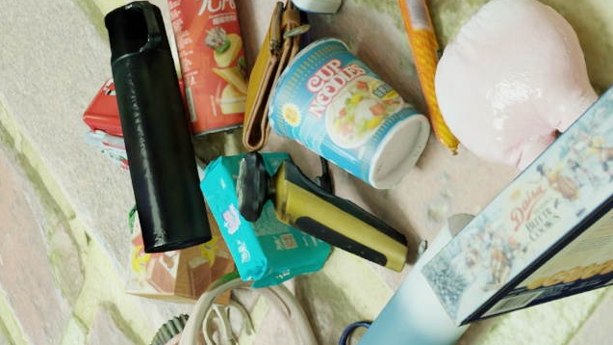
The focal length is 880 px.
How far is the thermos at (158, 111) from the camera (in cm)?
86.8
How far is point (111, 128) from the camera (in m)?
0.969
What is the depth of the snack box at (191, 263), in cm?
95.6
